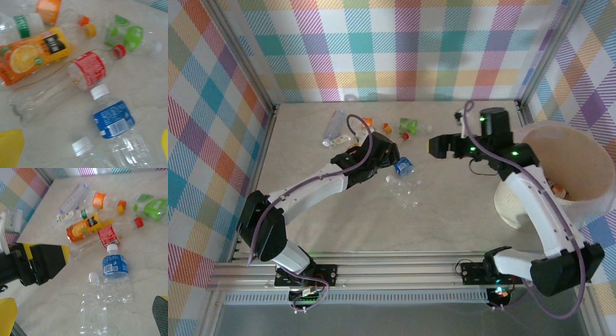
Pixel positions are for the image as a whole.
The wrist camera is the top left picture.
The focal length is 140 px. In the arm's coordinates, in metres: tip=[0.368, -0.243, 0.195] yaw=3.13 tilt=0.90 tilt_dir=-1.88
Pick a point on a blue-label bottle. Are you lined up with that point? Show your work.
Blue-label bottle: at (114, 119)
Where the gripper would land, going straight down: (58, 139)
Error right in the picture ≈ 0.077 m
Error up in the picture ≈ 0.029 m
Picture right, in the arm's axes = (cos(yaw), sin(yaw)) = (cos(3.13), sin(3.13)) = (-1.000, 0.012)
Picture up, in the arm's axes = (-sin(yaw), cos(yaw)) = (-0.012, -1.000)
Move = error right × picture right + error up × picture up = 0.077 × (-1.000, 0.012) + 0.029 × (-0.012, -1.000) = (-0.077, -0.028) m
New position = tip + move = (0.368, -0.243) + (-0.077, -0.028) = (0.291, -0.271) m
Length of the move = √((-0.077)² + (-0.028)²) = 0.082 m
Lined up (within 0.02 m)? 0.082 ≥ 0.02, so no
